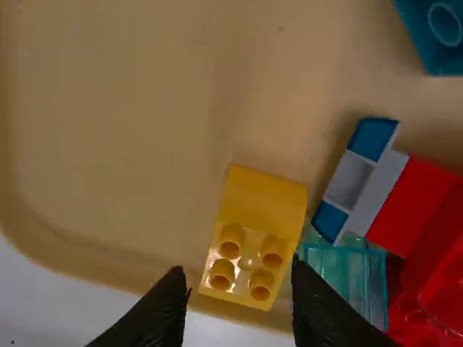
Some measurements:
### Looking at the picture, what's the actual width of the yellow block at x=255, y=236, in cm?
3.2

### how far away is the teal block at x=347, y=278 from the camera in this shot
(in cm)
11.4

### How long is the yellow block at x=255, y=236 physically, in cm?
5.6

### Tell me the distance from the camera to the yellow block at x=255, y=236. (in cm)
10.7

